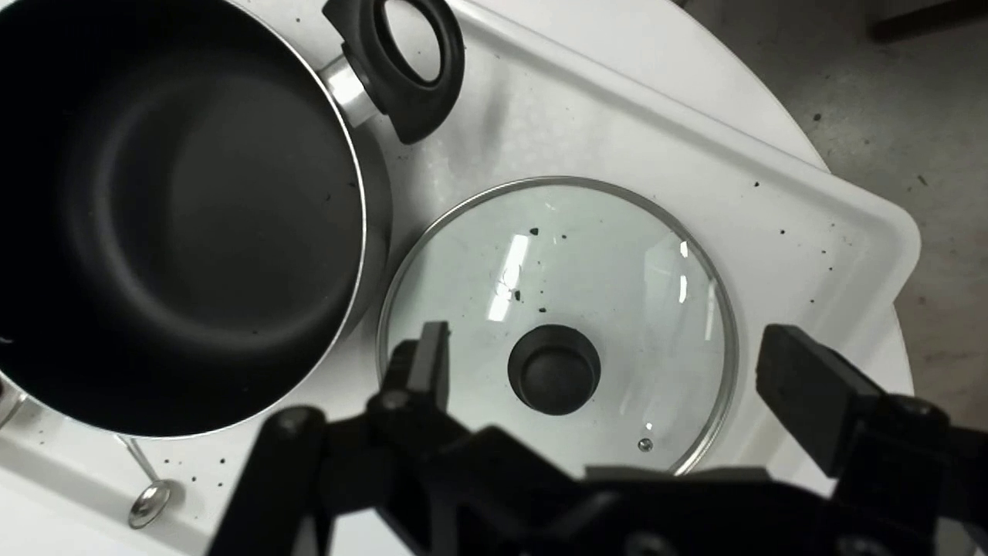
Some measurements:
Q: Suppose the robot is aiming for the lid but is positioned above the pot handle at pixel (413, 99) by mistake. To fix this, should it move right or left? Answer in JSON.
A: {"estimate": "right"}
Q: If the pot handle were shoved straight toward the lid, which way would it slide in the camera's view, right or left? Answer in JSON.
A: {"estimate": "right"}
